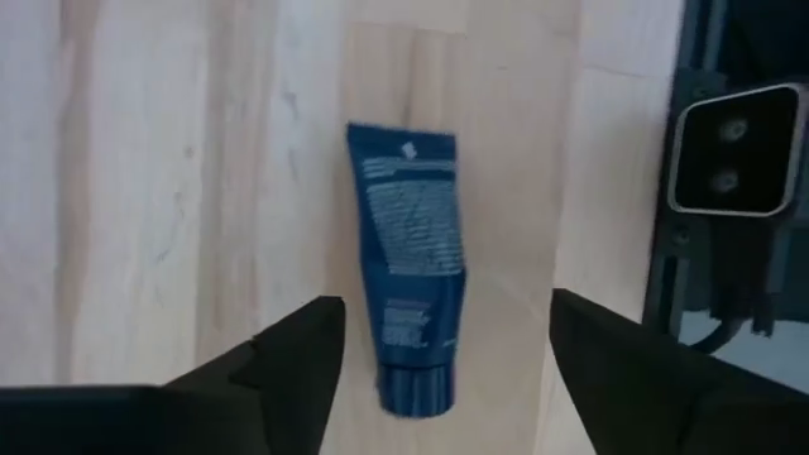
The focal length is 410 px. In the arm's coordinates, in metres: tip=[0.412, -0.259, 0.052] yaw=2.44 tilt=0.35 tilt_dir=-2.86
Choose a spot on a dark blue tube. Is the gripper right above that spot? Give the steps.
Dark blue tube: at (405, 254)
Spot straight below the gripper: (421, 284)
Error right in the image ≈ -0.005 m
Error up in the image ≈ 0.010 m
Image right, in the arm's axes = (cos(yaw), sin(yaw)) = (cos(2.44), sin(2.44)) = (-0.764, 0.645)
Image up, in the arm's axes = (-sin(yaw), cos(yaw)) = (-0.645, -0.764)
Move = error right · image right + error up · image up = -0.005 · (-0.764, 0.645) + 0.010 · (-0.645, -0.764) = (-0.003, -0.011) m
Target = tip + move = (0.412, -0.259) + (-0.003, -0.011) = (0.409, -0.270) m
Distance to move = √((-0.003)² + (-0.011)²) = 0.011 m
Lined up (within 0.02 m)? 0.011 < 0.02, so yes
